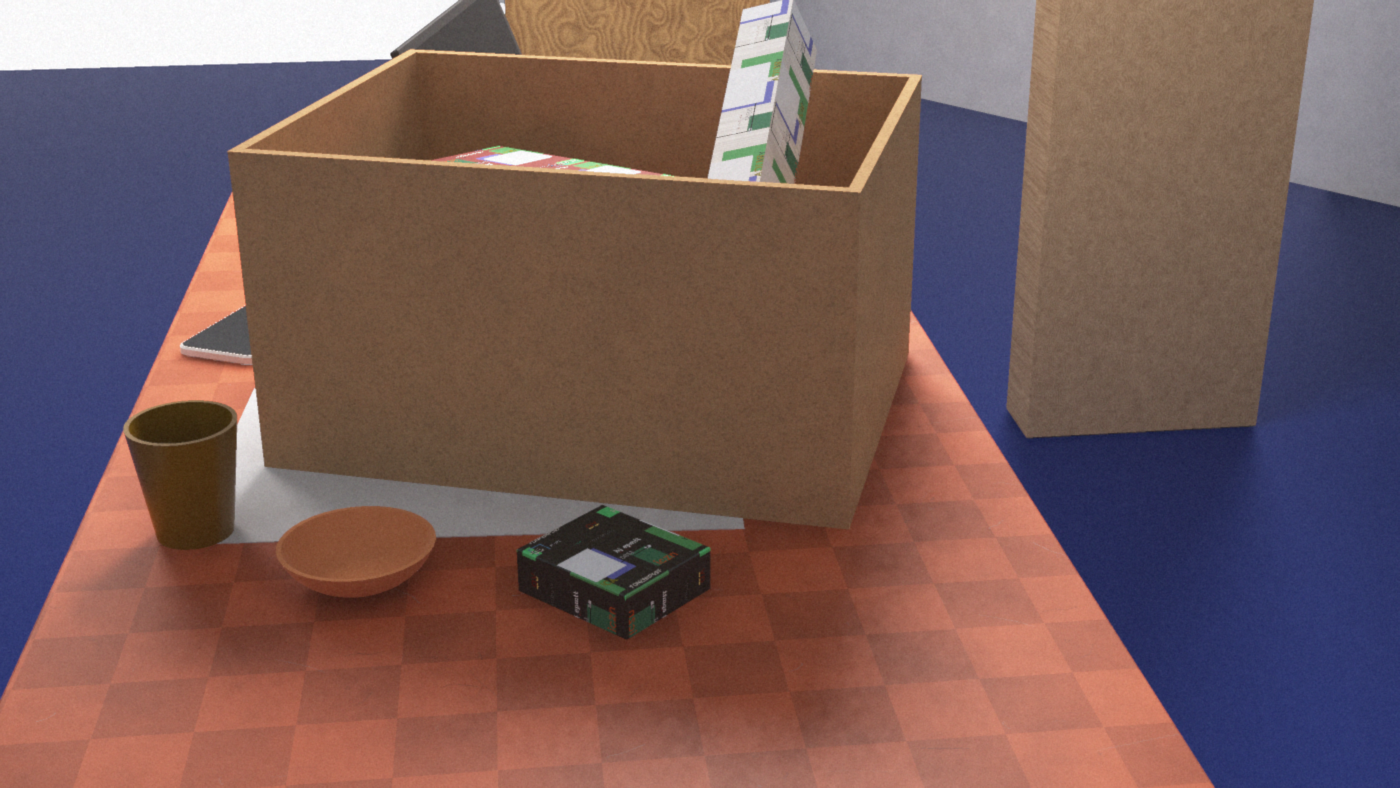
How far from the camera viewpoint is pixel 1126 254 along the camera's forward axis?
9.382ft

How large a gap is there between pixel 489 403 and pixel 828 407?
8.69 inches

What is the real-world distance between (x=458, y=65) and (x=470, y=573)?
1.551 ft

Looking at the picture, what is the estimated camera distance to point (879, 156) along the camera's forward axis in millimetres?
1068

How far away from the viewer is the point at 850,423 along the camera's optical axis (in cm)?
105.7

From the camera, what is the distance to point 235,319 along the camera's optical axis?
1.404 m

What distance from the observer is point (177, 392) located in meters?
1.291

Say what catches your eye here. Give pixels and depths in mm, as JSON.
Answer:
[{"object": "cup", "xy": [186, 470], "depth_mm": 1037}, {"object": "box", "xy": [765, 97], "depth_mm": 1136}]

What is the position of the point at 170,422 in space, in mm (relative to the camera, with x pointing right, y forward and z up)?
(-332, 1085, -18)

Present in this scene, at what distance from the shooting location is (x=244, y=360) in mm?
1334

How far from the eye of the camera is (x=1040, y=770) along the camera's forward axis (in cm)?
85.6

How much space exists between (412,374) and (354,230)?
100 millimetres

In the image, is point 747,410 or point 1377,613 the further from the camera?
point 1377,613

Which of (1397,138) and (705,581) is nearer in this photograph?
(705,581)

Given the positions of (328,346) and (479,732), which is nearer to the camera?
(479,732)

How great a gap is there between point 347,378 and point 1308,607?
1751mm

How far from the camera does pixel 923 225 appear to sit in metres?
4.063

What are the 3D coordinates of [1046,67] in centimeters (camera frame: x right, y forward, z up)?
(55.4, 276.3, 52.2)
